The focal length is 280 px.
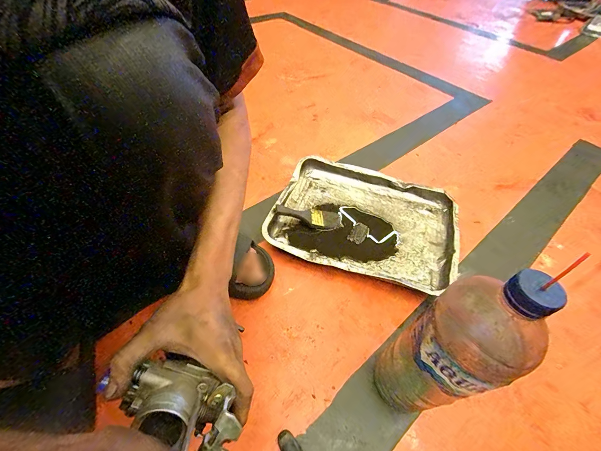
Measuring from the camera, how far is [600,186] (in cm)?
74.7

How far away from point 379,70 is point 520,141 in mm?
594

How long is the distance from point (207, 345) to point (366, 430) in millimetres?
299

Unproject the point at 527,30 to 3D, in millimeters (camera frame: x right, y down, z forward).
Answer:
(1470, -1266, 1811)

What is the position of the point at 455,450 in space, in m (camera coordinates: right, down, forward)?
(0.218, 0.316, 0.389)

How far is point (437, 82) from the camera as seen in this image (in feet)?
3.77

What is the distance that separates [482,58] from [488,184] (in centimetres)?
115.6

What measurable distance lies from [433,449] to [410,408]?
0.05 m

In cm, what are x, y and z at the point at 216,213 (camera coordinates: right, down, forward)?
(-9.4, -1.3, 30.8)

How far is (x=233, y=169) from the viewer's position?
0.34 m

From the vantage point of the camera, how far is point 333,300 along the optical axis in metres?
0.52

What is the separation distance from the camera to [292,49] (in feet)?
3.90

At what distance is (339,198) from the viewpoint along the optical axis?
0.69 metres

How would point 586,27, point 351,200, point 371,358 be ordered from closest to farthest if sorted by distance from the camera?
1. point 371,358
2. point 351,200
3. point 586,27

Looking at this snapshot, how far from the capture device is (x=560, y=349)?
0.48 meters

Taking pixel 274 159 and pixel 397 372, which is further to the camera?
pixel 274 159

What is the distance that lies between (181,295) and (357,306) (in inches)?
13.33

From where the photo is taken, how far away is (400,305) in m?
0.51

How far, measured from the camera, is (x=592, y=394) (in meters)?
0.43

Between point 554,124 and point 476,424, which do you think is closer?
point 476,424

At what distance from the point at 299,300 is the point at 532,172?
0.74 meters

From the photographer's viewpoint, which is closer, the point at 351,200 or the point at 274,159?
the point at 351,200

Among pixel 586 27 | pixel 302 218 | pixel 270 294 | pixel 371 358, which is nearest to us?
pixel 371 358
